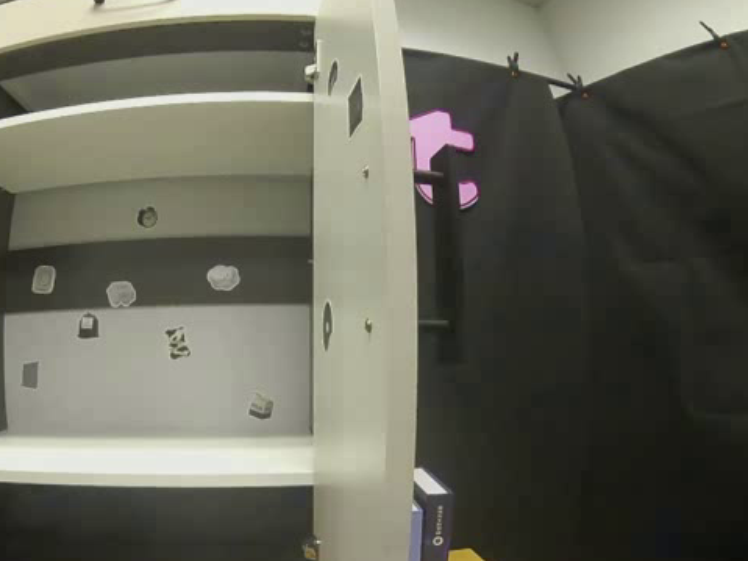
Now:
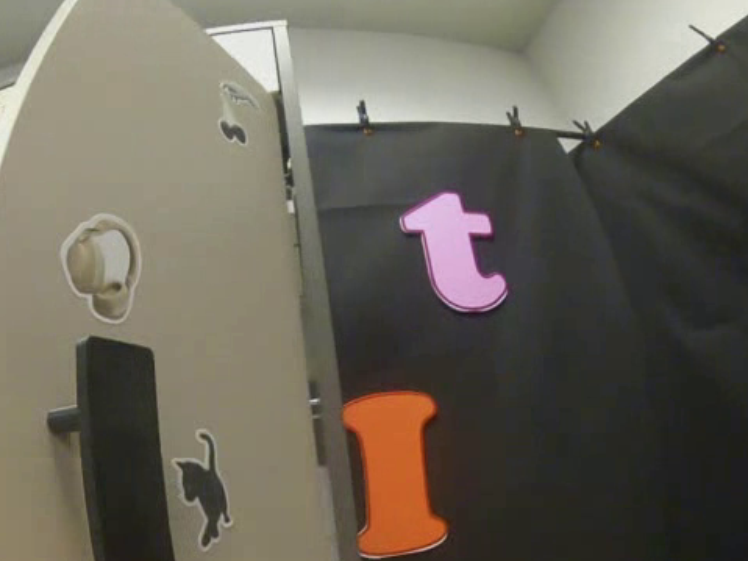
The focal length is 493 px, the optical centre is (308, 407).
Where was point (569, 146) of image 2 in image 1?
[558, 93]
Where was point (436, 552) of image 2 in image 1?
hidden
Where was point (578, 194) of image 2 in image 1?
[556, 133]
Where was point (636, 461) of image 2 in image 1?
[567, 361]
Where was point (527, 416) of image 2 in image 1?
[478, 304]
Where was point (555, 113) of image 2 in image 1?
[553, 64]
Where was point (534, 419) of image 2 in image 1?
[484, 308]
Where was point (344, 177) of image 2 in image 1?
hidden
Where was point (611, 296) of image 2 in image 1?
[568, 220]
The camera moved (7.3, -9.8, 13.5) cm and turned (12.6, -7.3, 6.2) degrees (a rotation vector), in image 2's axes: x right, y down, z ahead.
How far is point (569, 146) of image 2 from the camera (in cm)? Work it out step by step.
Same point in image 1: (558, 93)
Lens distortion: too large to triangulate
Depth by eye ≈ 97.4 cm
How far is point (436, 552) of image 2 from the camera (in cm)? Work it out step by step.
Same point in image 1: hidden, so can't triangulate
Depth by eye ≈ 82.7 cm
